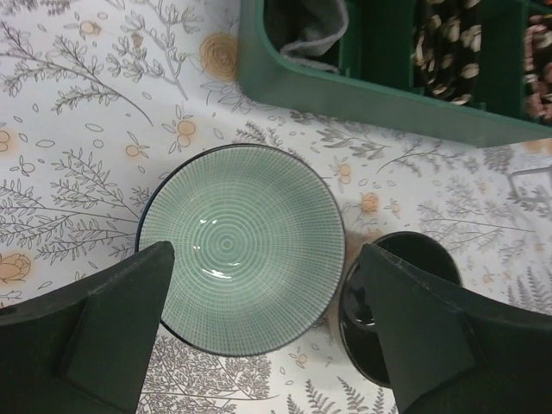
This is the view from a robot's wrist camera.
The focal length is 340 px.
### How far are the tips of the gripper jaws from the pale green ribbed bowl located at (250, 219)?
7.4 centimeters.

